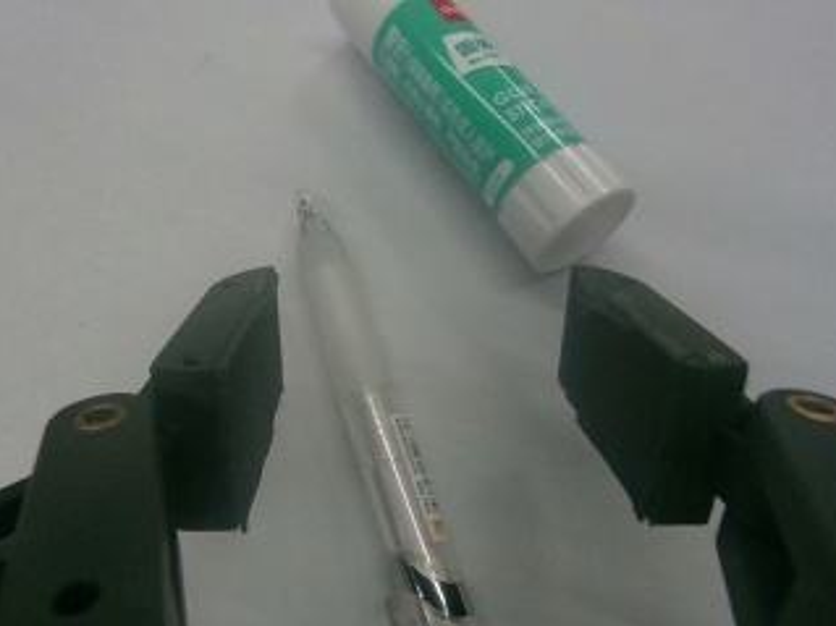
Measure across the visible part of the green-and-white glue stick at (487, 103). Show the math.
Actual span ≈ 2.3 cm
Opposite edges: (438, 143), (522, 76)
Span in pixels = sqrt((522 - 438)^2 + (143 - 76)^2) = 107 px
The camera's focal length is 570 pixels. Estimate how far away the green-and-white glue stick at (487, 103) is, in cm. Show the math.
Depth = focal length * actual span / span in pixels = 570 * 2.3 / 107 = 12.3 cm
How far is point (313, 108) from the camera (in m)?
0.157
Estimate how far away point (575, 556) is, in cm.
10.5
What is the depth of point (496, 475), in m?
0.112
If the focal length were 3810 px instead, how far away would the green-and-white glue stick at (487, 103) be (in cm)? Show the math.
Depth = focal length * actual span / span in pixels = 3810 * 2.3 / 107 = 81.9 cm
